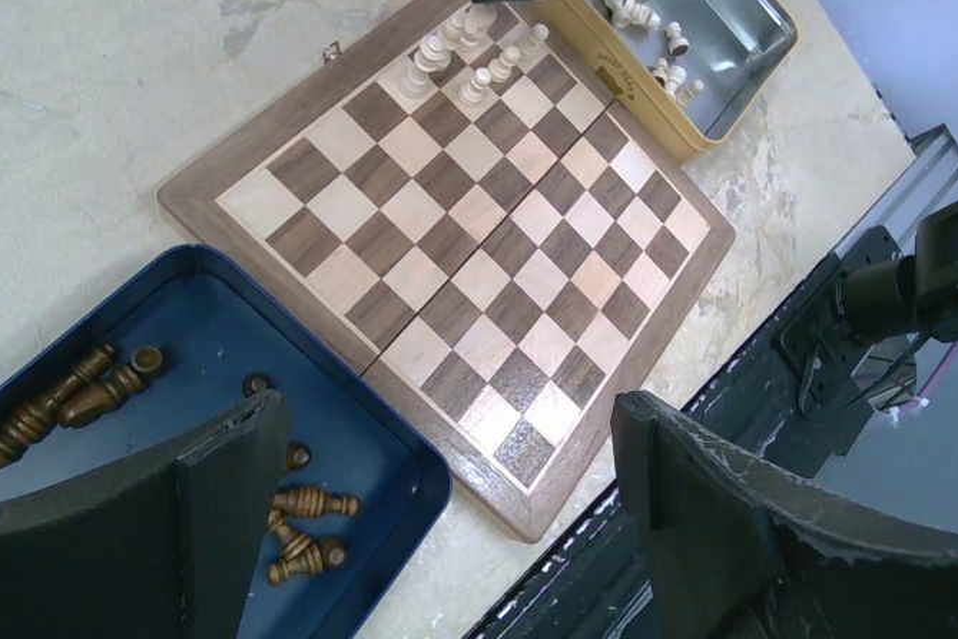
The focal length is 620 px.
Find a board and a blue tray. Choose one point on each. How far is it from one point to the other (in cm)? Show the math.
Board: at (479, 238), depth ≈ 38.7 cm
Blue tray: at (192, 308), depth ≈ 32.9 cm
Difference across the image ≈ 15.9 cm
Depth difference = 38.7 − 32.9 = 5.8 cm
Distance = √(difference across the image² + depth difference²) = √(15.9² + 5.8²) = 16.9 cm
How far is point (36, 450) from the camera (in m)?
0.290
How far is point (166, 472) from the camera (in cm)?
9.1
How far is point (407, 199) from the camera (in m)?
0.373
